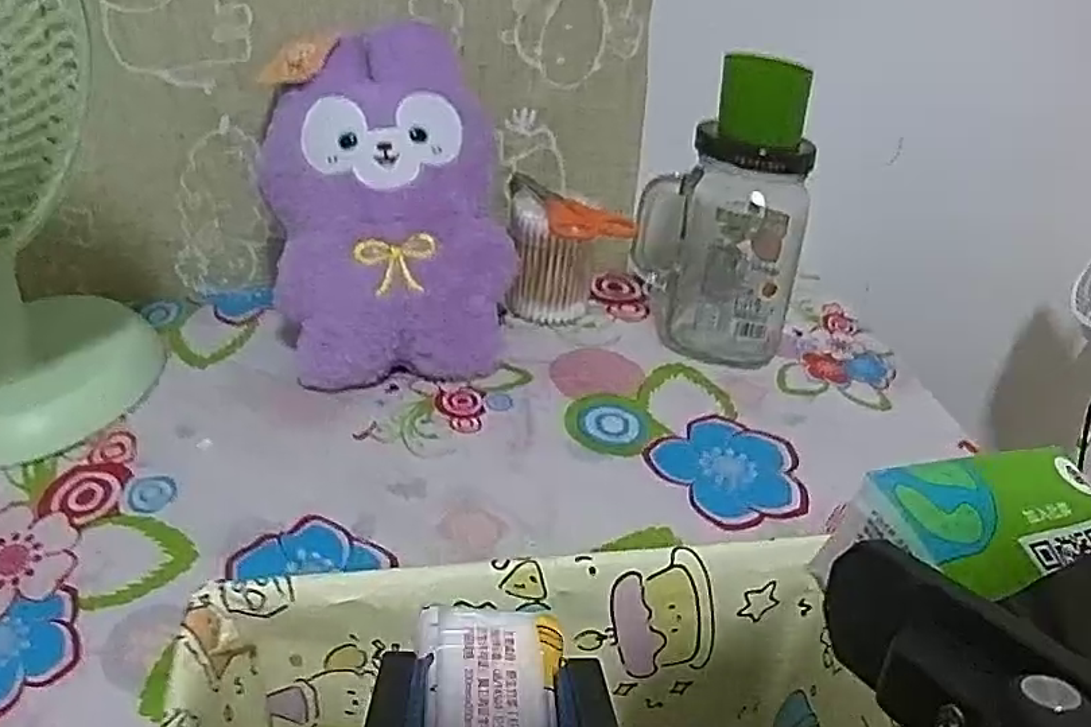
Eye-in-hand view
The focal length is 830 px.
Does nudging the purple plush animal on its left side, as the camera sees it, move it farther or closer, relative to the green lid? closer
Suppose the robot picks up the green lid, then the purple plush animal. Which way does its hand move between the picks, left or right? left
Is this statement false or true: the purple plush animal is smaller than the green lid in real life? false
